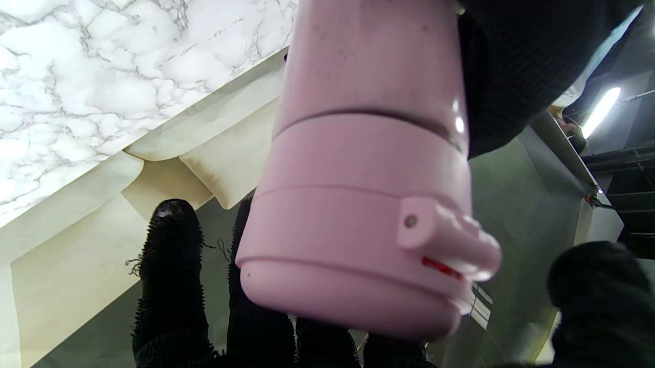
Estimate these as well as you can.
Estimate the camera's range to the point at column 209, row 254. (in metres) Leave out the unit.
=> 0.557
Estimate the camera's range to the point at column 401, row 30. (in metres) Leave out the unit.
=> 0.087
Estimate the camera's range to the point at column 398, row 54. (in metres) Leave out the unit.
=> 0.086
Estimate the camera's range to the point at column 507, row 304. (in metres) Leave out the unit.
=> 0.804
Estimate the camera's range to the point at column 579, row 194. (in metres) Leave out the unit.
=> 1.199
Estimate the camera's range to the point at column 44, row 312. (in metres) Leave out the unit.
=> 0.426
